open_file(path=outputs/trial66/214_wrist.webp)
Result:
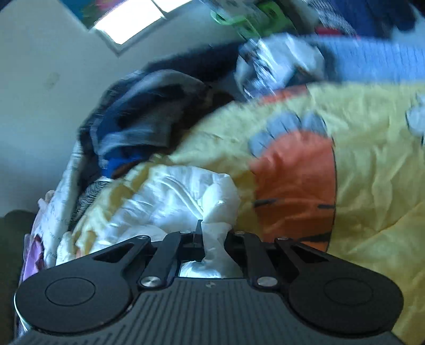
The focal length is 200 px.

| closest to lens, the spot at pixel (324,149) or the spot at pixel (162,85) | spot at pixel (324,149) |
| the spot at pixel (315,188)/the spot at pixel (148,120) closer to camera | spot at pixel (315,188) |
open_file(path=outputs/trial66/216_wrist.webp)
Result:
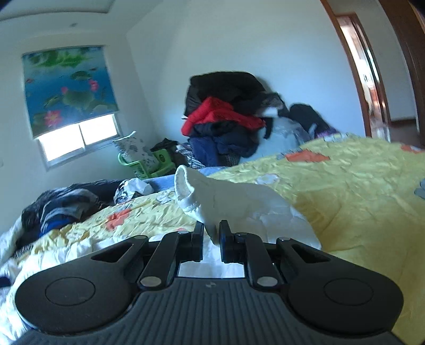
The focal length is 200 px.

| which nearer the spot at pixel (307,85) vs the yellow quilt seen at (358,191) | yellow quilt seen at (358,191) |
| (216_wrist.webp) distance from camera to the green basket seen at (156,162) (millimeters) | 2230 |
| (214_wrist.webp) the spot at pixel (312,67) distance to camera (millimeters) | 238 |
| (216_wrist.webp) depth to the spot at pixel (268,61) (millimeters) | 1644 |
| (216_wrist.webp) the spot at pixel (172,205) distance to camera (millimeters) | 497 |
